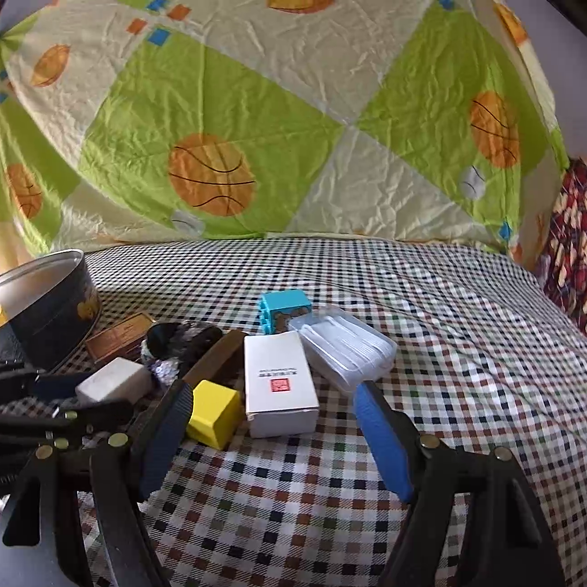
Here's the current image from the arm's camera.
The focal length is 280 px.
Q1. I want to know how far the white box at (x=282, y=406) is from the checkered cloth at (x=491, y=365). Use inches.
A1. Approx. 7.5 inches.

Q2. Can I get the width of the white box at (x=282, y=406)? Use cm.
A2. Approx. 4.1 centimetres.

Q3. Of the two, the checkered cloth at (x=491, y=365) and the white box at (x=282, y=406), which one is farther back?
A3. The checkered cloth.

